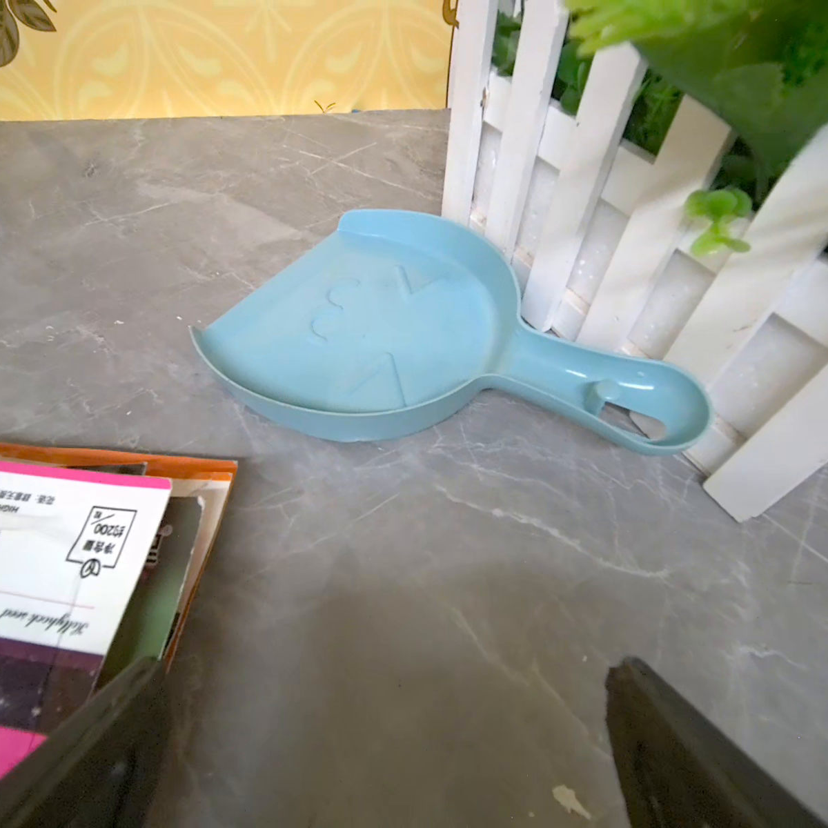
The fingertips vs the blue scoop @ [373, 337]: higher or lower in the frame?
lower
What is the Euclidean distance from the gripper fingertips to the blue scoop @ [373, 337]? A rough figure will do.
about 16 centimeters
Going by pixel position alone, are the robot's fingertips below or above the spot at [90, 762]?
above
